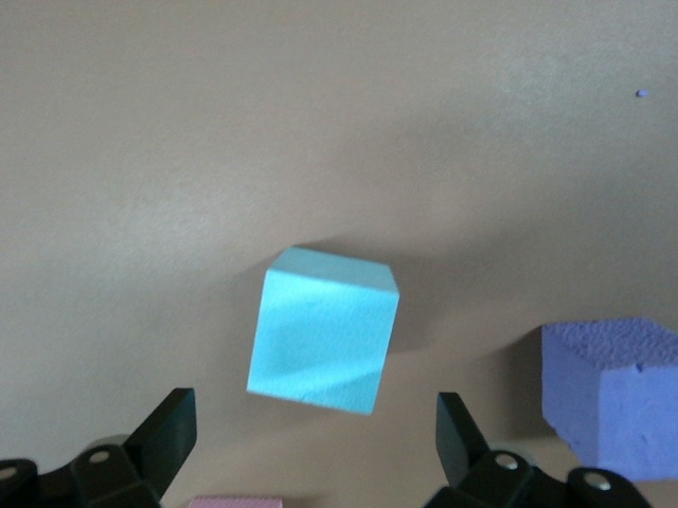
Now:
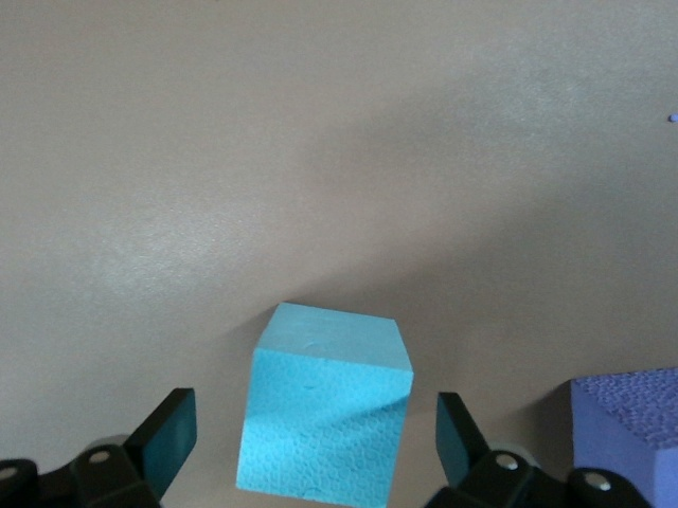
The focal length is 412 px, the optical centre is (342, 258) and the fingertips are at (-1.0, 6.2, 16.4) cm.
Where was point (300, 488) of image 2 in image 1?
[301, 393]
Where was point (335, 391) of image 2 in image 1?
[333, 308]
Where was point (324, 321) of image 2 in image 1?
[327, 260]
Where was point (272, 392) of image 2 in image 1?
[280, 307]
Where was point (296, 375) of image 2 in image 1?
[300, 294]
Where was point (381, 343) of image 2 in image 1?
[375, 276]
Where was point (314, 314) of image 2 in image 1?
[318, 256]
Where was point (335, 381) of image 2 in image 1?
[333, 300]
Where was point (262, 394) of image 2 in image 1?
[271, 309]
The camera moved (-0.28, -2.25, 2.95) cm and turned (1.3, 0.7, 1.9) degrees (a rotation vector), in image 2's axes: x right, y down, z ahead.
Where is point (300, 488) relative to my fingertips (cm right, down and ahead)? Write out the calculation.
In image 1: (301, 393)
Lens distortion: small
With the camera's turn undone = (301, 393) rotated by (-1.3, -0.7, -1.9) degrees = (300, 405)
Disparity in y = 405 - 488 = -83 px
Pixels from centre = 405 - 258 = 147 px
Depth = (focal length · move down - pixels from centre · move ahead) / disparity = (412 · (-2.25) - 147 · 2.95) / (-83) = (-927 - 433.65) / (-83) = -1360.65 / (-83) = 16.4 cm
Right of the camera = (x - centre x) · depth / focal length = (300 - 342) · 16.4 / 412 = -1.7 cm
Down from the camera = (y - centre y) · depth / focal length = (488 - 258) · 16.4 / 412 = 9.2 cm
Offset = (right, down, depth) - fingertips = (-1.7, 9.2, 16.4) - (-1.0, 6.2, 16.4) = (-0.7, 3.0, 0.0) cm
Between the fingers? no
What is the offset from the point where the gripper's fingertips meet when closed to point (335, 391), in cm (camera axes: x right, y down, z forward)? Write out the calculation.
In image 1: (333, 308)
Lens distortion: small
With the camera's turn undone = (333, 308) rotated by (-1.3, -0.7, -1.9) degrees = (330, 318)
Disparity in y = 318 - 391 = -73 px
Pixels from centre = 318 - 258 = 60 px
Depth = (focal length · move down - pixels from centre · move ahead) / disparity = (412 · (-2.25) - 60 · 2.95) / (-73) = (-927 - 177) / (-73) = -1104 / (-73) = 15.1 cm
Right of the camera = (x - centre x) · depth / focal length = (335 - 342) · 15.1 / 412 = -0.3 cm
Down from the camera = (y - centre y) · depth / focal length = (391 - 258) · 15.1 / 412 = 4.9 cm
Offset = (right, down, depth) - fingertips = (-0.3, 4.9, 15.1) - (-1.0, 6.2, 16.4) = (0.7, -1.3, -1.3) cm
Between the fingers? maybe
